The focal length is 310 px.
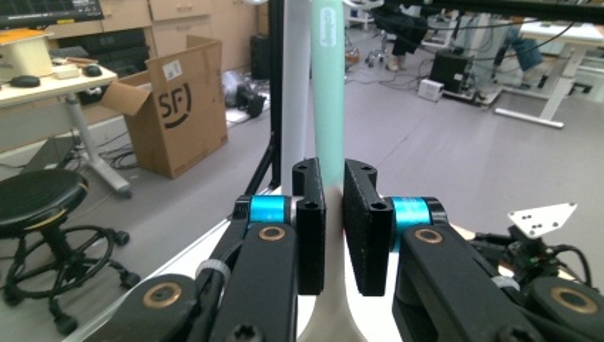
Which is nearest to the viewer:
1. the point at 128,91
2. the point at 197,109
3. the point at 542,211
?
the point at 542,211

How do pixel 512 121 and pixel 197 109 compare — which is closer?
pixel 197 109

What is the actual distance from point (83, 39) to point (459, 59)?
3.002 m

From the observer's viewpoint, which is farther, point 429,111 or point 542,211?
point 429,111

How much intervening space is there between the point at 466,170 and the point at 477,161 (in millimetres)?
170

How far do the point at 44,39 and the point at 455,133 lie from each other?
255.5 cm

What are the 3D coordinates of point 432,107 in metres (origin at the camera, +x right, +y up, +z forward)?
(1.201, 0.588, 2.845)

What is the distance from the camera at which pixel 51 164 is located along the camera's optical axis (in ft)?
5.813

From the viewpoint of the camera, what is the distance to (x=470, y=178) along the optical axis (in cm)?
191.2

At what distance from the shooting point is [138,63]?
7.773 ft

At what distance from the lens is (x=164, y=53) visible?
2453mm

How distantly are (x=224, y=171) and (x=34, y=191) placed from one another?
0.972 metres

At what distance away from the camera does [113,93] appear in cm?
151.5

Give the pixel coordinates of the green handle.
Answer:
[328, 91]

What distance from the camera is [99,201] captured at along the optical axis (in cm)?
157.7

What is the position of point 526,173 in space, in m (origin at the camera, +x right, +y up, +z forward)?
(1.454, -0.012, 1.990)

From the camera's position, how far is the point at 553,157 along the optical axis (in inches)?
85.35

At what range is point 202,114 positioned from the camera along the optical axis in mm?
1827
